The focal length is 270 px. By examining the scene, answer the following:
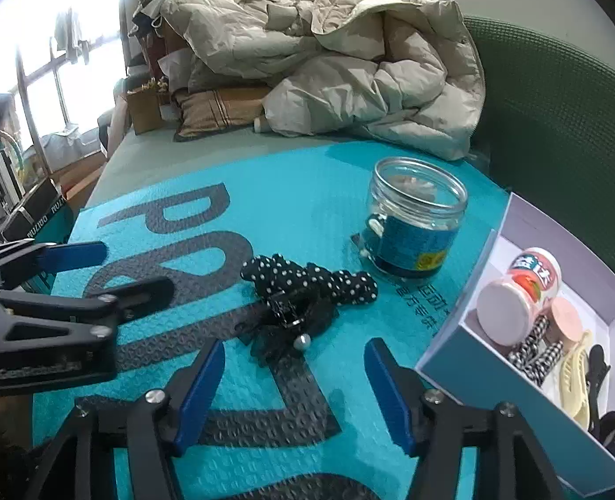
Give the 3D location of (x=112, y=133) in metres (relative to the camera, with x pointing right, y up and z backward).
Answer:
(-0.739, 0.470, -0.773)

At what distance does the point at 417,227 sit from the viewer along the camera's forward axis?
0.558 ft

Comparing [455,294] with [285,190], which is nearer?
[455,294]

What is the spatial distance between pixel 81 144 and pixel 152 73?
6.362 ft

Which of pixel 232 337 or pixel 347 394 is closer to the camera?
pixel 347 394

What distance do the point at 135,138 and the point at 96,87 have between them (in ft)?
8.432

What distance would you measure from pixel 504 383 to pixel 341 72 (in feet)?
1.643

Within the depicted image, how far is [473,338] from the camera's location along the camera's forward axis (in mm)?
110

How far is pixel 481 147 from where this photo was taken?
0.410 metres

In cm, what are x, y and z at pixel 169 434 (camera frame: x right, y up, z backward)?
(-3.9, -5.2, -5.6)

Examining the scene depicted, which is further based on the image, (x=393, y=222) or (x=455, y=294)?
(x=455, y=294)

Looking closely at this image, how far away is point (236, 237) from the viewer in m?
0.251

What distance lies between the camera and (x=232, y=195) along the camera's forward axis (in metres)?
0.309

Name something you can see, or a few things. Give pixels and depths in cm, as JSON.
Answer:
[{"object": "scrunchie", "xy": [308, 285], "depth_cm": 17.8}]

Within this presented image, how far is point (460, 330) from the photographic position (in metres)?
0.115

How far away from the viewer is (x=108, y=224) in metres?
0.267

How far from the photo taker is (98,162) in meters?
0.769

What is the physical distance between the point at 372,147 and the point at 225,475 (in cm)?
47.1
